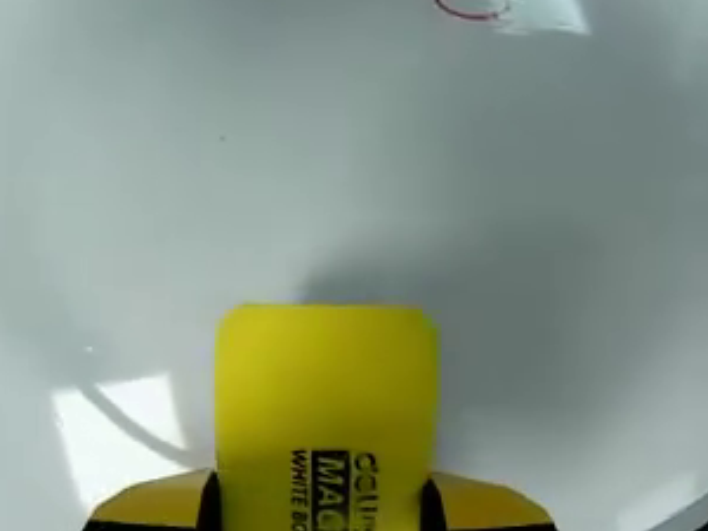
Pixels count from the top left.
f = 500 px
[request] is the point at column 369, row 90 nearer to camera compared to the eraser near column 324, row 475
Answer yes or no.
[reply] No
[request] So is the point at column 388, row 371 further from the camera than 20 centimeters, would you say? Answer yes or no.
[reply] No
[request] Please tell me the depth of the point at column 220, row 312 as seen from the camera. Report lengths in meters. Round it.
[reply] 0.17 meters
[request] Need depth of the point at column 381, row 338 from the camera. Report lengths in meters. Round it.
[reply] 0.10 meters
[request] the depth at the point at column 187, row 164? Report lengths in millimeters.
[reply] 173 millimeters
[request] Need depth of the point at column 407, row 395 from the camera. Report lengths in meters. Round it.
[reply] 0.10 meters
